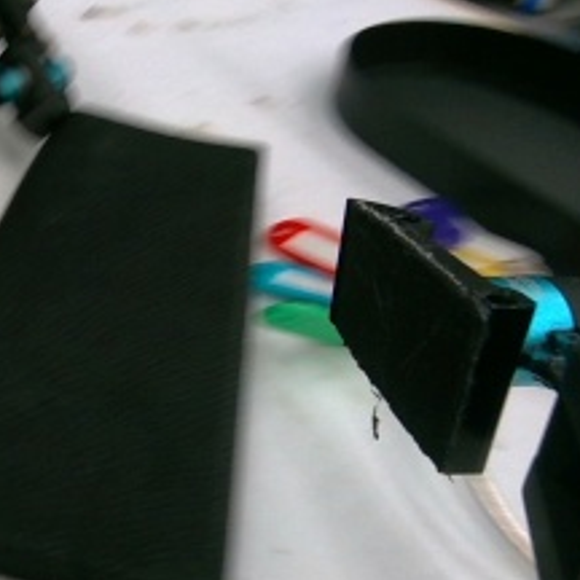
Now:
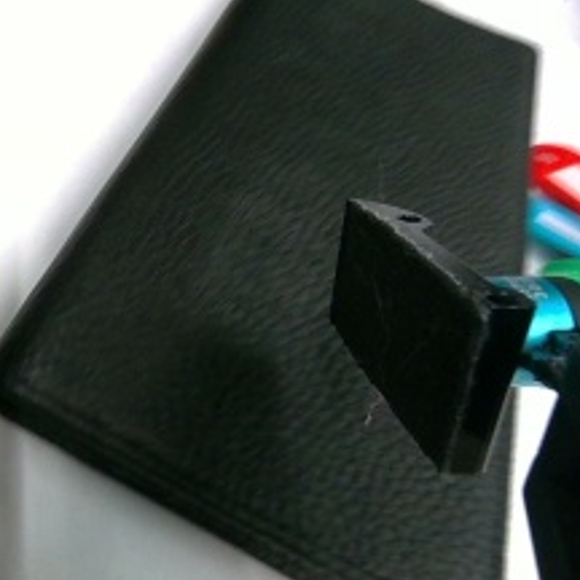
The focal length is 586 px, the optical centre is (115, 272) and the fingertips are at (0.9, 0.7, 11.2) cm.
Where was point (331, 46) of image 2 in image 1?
[98, 193]
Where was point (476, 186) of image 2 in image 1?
[210, 273]
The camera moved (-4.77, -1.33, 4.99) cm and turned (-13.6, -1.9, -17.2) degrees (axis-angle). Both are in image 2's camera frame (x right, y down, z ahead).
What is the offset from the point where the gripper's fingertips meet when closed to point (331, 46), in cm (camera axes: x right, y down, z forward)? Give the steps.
Same point in image 1: (98, 193)
Lens distortion: small
With the camera's turn undone = (98, 193) rotated by (13.6, 1.9, 17.2) degrees = (164, 47)
Parallax in x = 164 - 331 = -167 px
Pixels from centre = 164 - 115 = 49 px
Depth = (focal length × move right - pixels from centre × move ahead) / parallax = (586 × (-4.77) - 49 × 4.99) / (-167) = (-2795.22 - 244.51) / (-167) = -3039.73 / (-167) = 18.2 cm
Right of the camera = (x - centre x) × depth / focal length = (331 - 115) × 18.2 / 586 = 6.7 cm
Down from the camera = (y - centre y) × depth / focal length = (46 - 272) × 18.2 / 586 = -7.0 cm
From the fingertips = (right, down, depth) - fingertips = (6.7, -7.0, 18.2) - (0.9, 0.7, 11.2) = (5.8, -7.7, 7.0) cm
Between the fingers? no
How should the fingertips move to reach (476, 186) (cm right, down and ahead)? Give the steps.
Same point in image 1: (210, 273)
Lens distortion: small
With the camera's turn undone = (210, 273) rotated by (13.6, 1.9, 17.2) degrees = (249, 165)
Parallax in x = 249 - 476 = -227 px
Pixels from centre = 249 - 115 = 134 px
Depth = (focal length × move right - pixels from centre × move ahead) / parallax = (586 × (-4.77) - 134 × 4.99) / (-227) = (-2795.22 - 668.66) / (-227) = -3463.88 / (-227) = 15.3 cm
Right of the camera = (x - centre x) × depth / focal length = (476 - 115) × 15.3 / 586 = 9.4 cm
Down from the camera = (y - centre y) × depth / focal length = (186 - 272) × 15.3 / 586 = -2.2 cm
From the fingertips = (right, down, depth) - fingertips = (9.4, -2.2, 15.3) - (0.9, 0.7, 11.2) = (8.5, -2.9, 4.1) cm
Between the fingers? no
